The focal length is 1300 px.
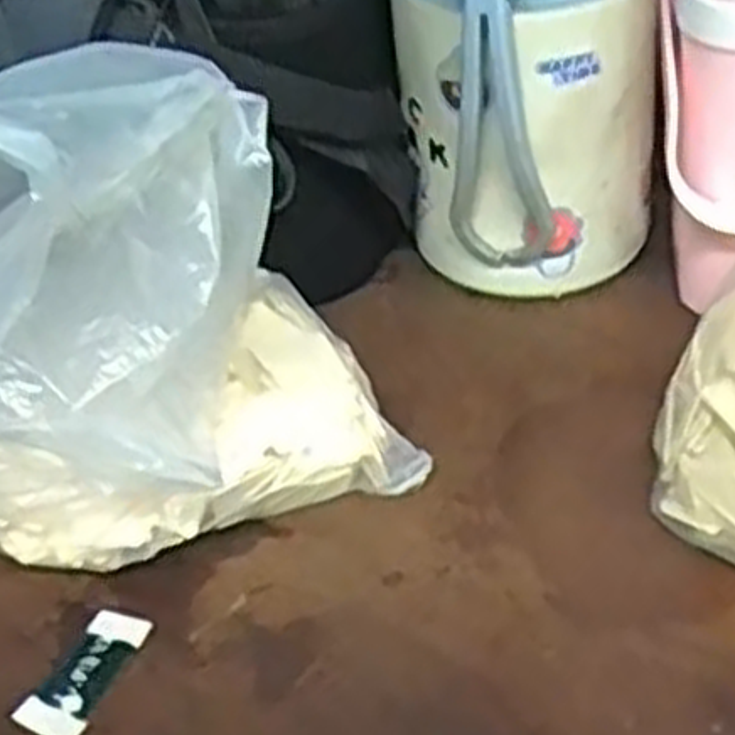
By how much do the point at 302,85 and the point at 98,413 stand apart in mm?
144

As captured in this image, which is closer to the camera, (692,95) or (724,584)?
(724,584)

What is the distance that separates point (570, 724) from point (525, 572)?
0.187ft

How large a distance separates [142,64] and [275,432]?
0.441ft

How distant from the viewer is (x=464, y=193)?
0.48 metres

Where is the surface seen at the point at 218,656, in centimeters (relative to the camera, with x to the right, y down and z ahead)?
(-4.5, 8.8, 40.1)

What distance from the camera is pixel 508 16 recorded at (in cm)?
42.3

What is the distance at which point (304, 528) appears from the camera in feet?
1.41

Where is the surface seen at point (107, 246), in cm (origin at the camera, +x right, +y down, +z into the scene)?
(-6.7, -3.1, 33.6)

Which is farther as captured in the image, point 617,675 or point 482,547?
point 482,547

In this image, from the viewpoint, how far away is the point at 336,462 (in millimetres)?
426

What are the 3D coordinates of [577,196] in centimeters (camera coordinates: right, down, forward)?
(7.8, -6.4, 48.0)

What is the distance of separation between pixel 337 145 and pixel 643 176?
0.403 ft

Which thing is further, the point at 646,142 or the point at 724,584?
the point at 646,142

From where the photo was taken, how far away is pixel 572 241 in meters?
0.49

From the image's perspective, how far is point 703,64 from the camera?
436mm

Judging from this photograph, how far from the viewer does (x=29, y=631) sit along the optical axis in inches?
16.11

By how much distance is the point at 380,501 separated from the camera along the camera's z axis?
1.436 ft

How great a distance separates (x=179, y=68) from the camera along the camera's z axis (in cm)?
34.6

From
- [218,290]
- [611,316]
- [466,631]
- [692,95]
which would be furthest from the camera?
[611,316]

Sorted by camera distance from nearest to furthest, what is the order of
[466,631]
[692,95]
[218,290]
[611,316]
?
[218,290], [466,631], [692,95], [611,316]

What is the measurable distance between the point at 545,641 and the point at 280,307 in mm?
150

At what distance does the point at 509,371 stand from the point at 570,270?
0.169 feet
